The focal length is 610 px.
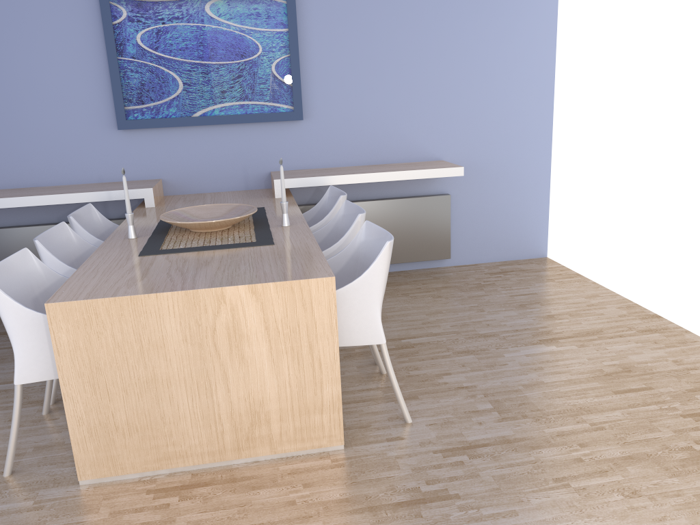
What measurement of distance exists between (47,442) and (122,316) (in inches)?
34.0

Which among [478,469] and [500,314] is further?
[500,314]

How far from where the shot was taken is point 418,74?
4393 mm

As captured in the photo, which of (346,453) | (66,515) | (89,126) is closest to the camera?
(66,515)

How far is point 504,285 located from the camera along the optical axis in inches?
169

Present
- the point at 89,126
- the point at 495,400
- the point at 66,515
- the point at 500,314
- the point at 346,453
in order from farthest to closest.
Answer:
the point at 89,126
the point at 500,314
the point at 495,400
the point at 346,453
the point at 66,515

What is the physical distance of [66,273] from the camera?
277cm

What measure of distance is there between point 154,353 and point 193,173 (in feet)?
7.76

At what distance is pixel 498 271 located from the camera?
4.64 metres

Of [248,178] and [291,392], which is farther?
[248,178]

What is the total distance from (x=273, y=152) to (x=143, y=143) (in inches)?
35.4

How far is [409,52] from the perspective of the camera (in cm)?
434

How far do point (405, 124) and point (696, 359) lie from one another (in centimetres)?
247

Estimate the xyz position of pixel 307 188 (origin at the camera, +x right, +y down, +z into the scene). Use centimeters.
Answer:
(-31, -55, 447)

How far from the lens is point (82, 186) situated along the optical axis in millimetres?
4040

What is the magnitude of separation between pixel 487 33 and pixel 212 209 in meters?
2.47

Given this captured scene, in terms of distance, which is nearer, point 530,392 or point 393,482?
point 393,482

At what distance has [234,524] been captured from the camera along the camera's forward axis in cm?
201

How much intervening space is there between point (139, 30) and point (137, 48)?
12 centimetres

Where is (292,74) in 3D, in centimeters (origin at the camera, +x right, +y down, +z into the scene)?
(-40, -130, 418)

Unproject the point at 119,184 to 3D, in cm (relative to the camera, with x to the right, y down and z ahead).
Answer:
(-155, -53, 409)

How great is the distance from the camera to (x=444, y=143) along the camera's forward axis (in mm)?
4557

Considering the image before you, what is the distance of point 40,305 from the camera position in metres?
2.60
